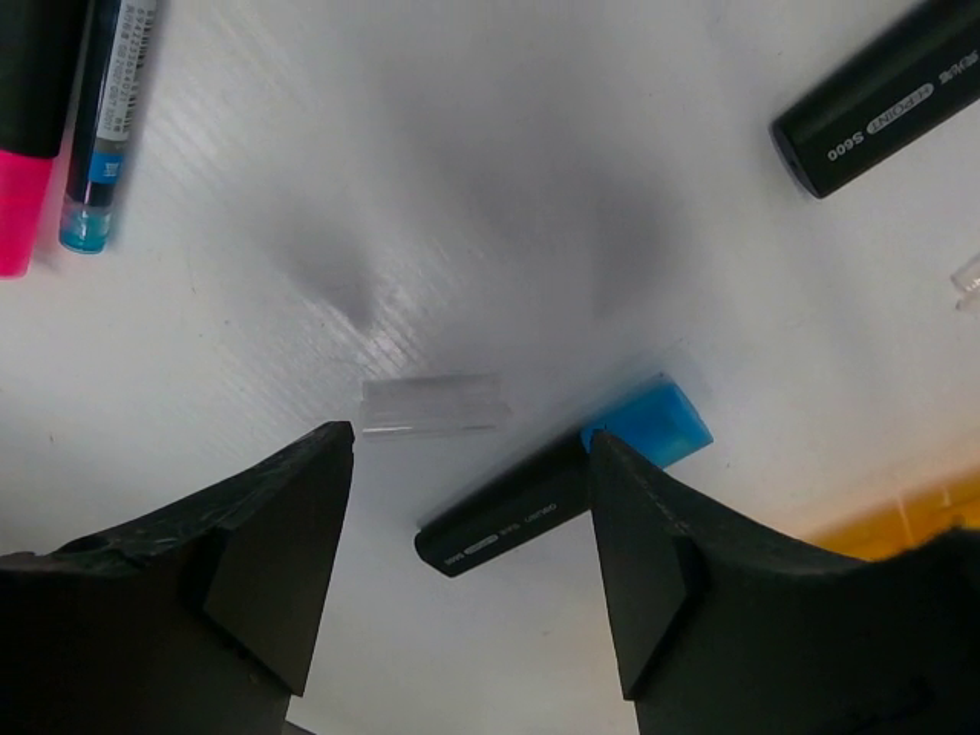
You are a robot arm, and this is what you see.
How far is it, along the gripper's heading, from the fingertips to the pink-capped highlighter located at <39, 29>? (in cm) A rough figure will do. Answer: 4 centimetres.
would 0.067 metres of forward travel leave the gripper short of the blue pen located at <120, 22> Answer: Nope.
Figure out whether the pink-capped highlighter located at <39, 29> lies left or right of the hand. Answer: Left.
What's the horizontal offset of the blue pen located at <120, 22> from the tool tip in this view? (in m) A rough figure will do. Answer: Left 0.07 metres.
